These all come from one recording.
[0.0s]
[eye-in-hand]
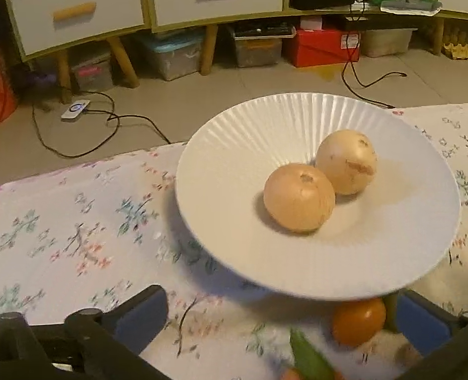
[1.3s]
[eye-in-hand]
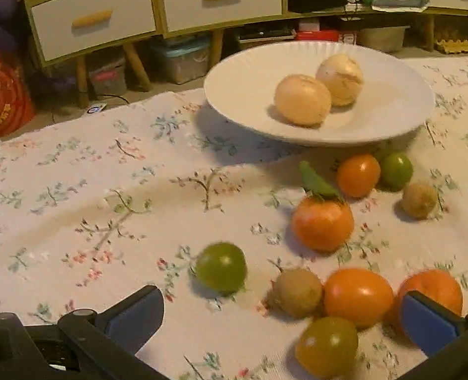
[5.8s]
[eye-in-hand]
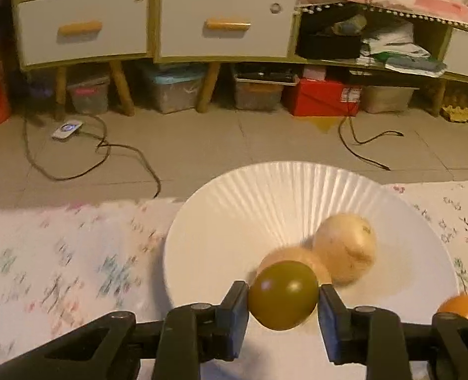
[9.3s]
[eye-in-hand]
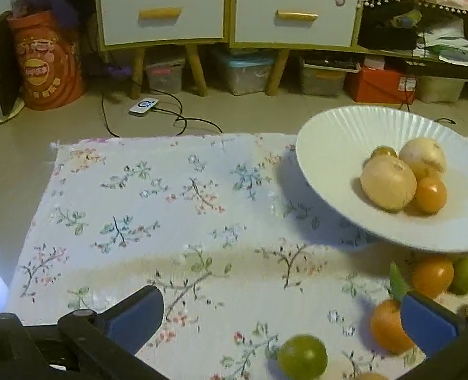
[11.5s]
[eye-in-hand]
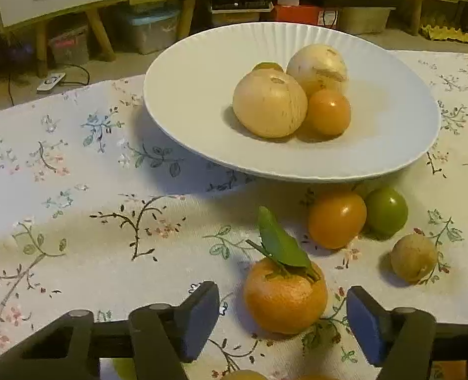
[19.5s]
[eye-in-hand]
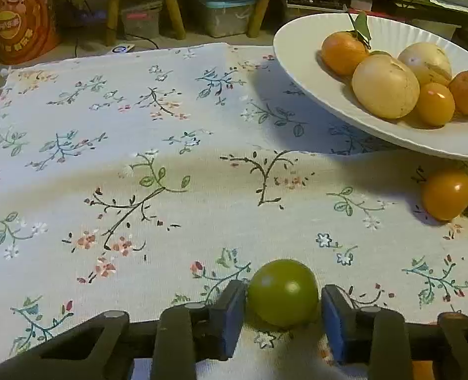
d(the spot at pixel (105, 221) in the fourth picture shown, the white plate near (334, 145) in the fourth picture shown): 8.9 inches.
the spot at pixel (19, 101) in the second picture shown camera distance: 43.7 inches.
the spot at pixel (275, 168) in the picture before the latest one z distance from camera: 7.7 inches.
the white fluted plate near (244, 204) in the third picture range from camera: 11.8 inches.
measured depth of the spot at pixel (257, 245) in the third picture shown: 11.2 inches.
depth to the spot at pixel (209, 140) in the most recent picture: 8.7 inches.
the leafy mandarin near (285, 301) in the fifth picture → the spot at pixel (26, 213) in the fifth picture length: 6.4 inches.
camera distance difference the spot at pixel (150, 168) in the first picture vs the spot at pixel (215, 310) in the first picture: 3.9 inches.
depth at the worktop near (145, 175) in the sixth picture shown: 8.1 inches.
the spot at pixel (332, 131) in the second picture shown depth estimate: 12.3 inches.
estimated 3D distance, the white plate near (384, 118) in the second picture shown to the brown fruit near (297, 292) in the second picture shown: 7.8 inches.
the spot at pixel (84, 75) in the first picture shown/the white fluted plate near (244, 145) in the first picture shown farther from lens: The spot at pixel (84, 75) in the first picture shown.
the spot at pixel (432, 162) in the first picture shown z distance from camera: 10.6 inches.
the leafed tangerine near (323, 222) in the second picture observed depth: 8.4 inches.
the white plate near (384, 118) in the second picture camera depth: 12.0 inches.
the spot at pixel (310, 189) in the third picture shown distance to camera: 12.5 inches.
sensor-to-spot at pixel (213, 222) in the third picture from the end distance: 11.5 inches.
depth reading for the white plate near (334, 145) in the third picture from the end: 13.9 inches.
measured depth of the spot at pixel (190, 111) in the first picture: 38.6 inches.
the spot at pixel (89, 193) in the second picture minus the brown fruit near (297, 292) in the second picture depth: 3.8 inches.
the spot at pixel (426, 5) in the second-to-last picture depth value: 47.5 inches.
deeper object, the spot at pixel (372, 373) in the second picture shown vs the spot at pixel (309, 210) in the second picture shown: The spot at pixel (309, 210) in the second picture shown.
